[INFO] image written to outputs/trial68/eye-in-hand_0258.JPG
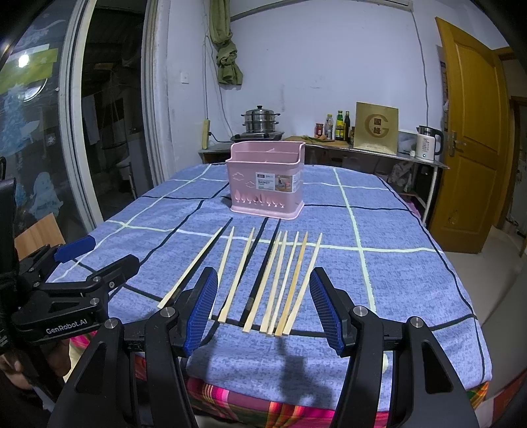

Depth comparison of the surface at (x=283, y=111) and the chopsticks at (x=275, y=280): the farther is the surface at (x=283, y=111).
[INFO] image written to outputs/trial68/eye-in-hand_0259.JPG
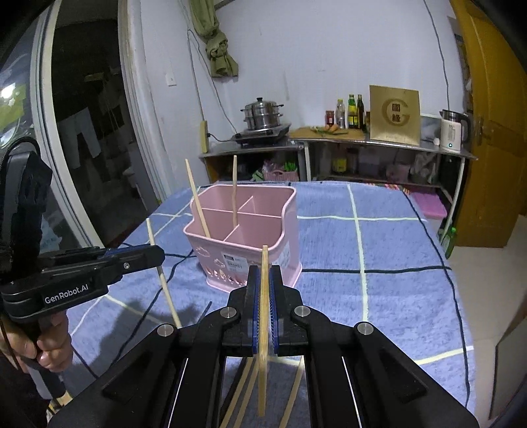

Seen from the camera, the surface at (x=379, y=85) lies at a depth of 1.0 m.
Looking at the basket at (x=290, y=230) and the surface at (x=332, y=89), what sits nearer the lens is the basket at (x=290, y=230).
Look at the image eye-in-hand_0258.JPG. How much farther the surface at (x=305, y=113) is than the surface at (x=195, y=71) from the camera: 0.3 m.
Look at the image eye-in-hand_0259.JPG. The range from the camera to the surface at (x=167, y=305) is 0.3 m.
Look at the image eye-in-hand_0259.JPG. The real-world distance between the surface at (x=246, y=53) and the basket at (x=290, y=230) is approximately 1.7 m.
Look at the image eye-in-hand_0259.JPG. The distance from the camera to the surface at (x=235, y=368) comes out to 0.2 m.
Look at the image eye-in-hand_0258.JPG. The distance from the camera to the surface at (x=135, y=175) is 1.8 m.
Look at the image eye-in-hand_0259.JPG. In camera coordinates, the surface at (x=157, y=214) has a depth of 0.6 m.
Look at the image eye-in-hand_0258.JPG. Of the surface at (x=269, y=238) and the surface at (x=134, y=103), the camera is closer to the surface at (x=269, y=238).
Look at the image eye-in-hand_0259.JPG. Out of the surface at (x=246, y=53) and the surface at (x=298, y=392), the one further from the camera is the surface at (x=246, y=53).
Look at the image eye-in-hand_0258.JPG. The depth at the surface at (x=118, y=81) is 1.8 m.
